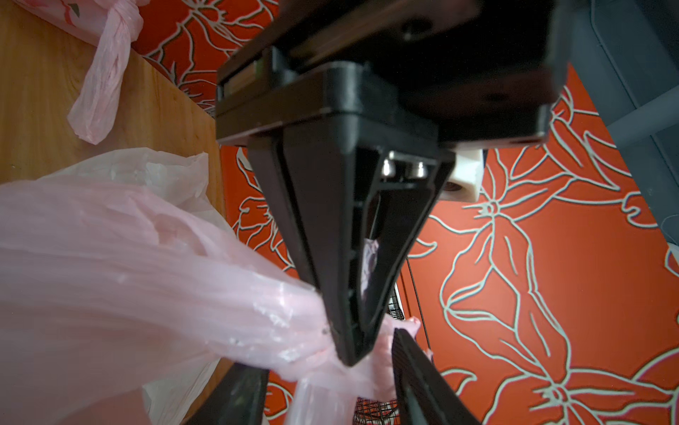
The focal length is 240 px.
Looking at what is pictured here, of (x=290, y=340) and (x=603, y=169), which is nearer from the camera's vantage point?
(x=290, y=340)

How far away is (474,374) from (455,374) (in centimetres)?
3.7

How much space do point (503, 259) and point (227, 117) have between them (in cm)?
62.2

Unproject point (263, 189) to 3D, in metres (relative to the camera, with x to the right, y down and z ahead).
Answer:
(-0.023, -0.006, 0.082)

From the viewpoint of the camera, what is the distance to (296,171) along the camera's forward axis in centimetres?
6.7

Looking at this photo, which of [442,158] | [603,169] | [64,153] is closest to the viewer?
[442,158]

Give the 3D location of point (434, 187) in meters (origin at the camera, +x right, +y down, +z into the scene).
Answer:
(0.043, -0.008, 0.099)

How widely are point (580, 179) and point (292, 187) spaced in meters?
0.730

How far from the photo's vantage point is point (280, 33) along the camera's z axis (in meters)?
0.067

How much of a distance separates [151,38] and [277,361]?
0.693 meters

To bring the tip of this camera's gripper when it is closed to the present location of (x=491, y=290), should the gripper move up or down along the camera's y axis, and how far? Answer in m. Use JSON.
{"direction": "down", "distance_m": 0.118}

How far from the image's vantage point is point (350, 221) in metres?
0.066

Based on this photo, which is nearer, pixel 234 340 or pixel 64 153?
pixel 234 340

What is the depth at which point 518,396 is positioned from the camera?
1.568 feet

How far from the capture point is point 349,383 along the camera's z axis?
0.312 feet

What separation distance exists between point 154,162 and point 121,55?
0.436 feet

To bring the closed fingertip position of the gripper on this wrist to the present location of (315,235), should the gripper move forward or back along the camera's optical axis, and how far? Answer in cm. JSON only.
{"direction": "back", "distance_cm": 2.3}

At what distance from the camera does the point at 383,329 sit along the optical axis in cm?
11.2

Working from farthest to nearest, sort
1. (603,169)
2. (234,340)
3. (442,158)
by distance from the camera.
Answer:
(603,169), (442,158), (234,340)

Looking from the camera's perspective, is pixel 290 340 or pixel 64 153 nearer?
pixel 290 340

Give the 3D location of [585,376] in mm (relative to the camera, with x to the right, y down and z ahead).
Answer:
(496, 308, 464)

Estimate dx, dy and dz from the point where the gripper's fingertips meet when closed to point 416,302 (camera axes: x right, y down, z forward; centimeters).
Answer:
(19.2, 15.3, 45.1)

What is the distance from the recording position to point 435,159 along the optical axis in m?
0.086

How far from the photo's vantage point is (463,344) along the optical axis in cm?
51.2

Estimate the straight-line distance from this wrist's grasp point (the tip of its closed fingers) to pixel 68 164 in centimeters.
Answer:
43.3

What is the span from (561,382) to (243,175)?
85.5 centimetres

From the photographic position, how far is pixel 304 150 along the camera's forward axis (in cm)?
6.3
